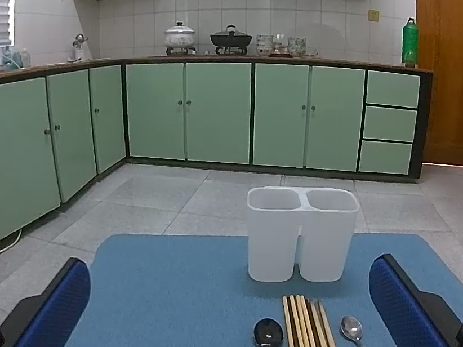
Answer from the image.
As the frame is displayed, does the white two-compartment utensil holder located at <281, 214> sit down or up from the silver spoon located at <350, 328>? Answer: Up
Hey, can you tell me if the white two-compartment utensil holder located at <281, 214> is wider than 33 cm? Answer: No
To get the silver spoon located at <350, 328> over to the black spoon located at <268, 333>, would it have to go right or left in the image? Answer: Left
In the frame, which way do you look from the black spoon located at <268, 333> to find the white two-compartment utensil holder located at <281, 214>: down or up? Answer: Up
